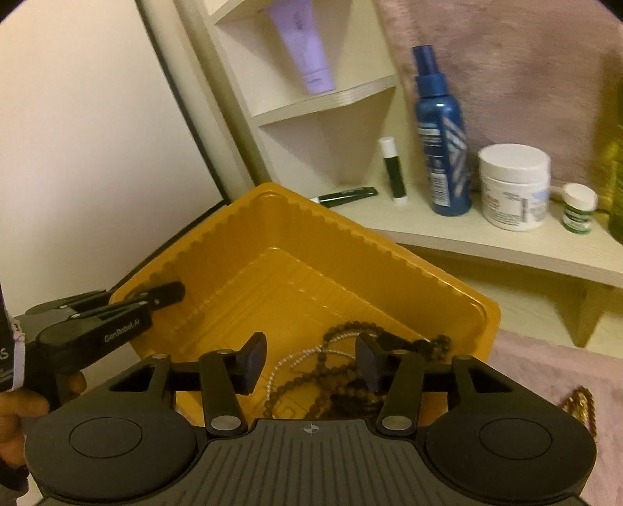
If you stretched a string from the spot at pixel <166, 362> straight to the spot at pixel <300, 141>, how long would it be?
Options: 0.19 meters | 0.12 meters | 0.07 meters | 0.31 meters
0.31 meters
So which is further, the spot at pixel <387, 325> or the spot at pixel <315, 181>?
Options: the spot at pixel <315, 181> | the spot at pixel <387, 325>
the spot at pixel <315, 181>
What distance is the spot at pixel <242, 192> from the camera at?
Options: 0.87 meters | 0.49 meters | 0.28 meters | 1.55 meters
0.49 meters
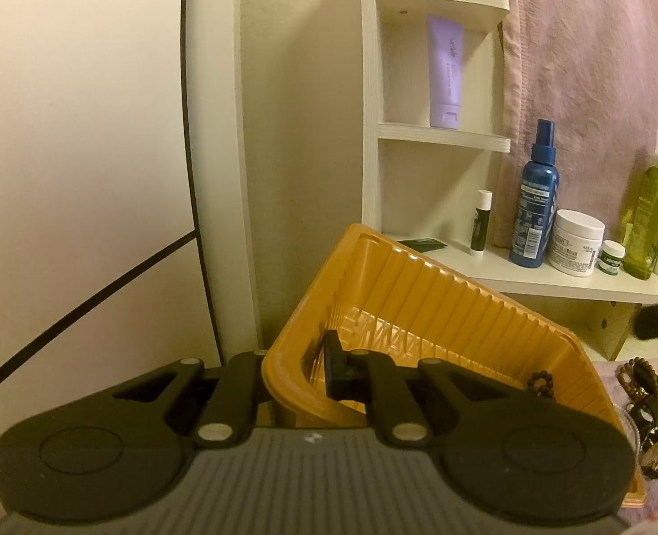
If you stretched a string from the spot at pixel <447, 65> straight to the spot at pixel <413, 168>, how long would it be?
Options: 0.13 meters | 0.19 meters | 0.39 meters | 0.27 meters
0.13 meters
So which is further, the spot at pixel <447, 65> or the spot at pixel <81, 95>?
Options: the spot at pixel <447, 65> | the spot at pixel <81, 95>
the spot at pixel <447, 65>
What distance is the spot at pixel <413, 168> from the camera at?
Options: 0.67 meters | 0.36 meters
0.36 meters
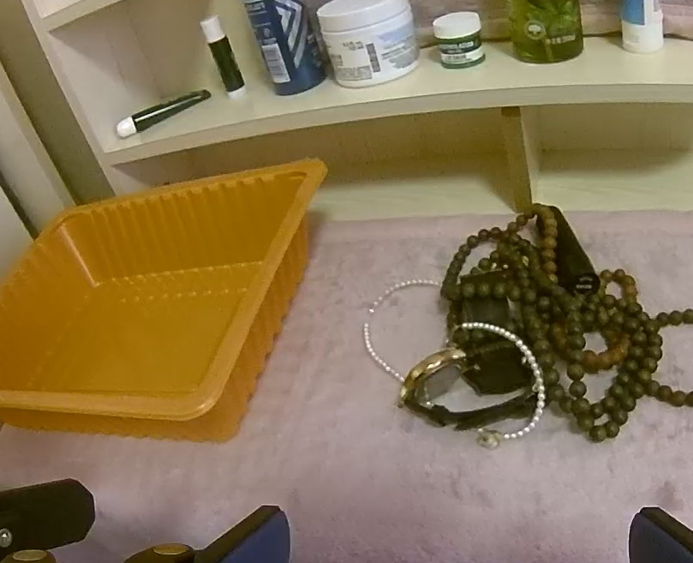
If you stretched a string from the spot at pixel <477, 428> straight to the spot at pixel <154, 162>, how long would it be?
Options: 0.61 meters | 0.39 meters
0.39 meters
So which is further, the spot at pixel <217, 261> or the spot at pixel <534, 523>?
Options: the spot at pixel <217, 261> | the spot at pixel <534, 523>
the spot at pixel <217, 261>
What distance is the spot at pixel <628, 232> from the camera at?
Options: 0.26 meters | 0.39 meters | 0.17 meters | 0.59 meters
0.39 meters
